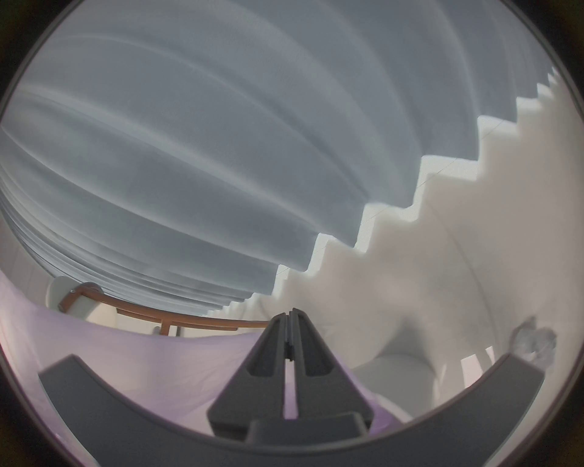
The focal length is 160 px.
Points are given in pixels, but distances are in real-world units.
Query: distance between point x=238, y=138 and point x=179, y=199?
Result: About 19.5 cm
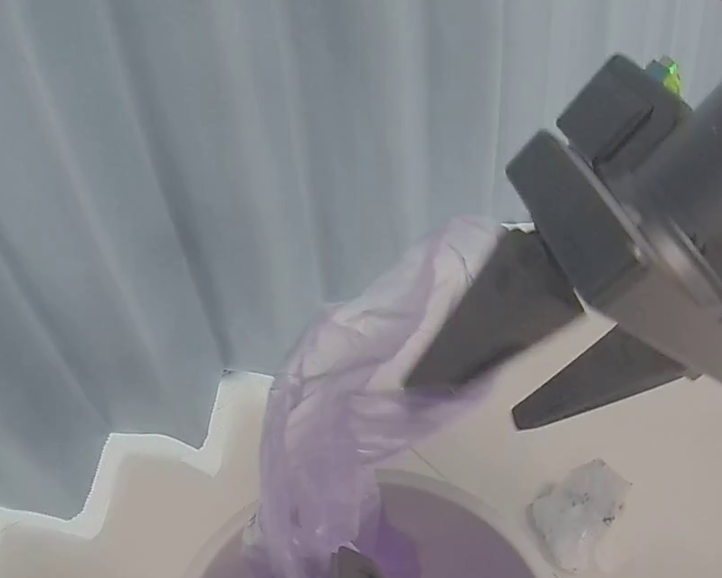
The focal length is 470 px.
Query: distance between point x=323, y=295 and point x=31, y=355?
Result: About 40.7 cm
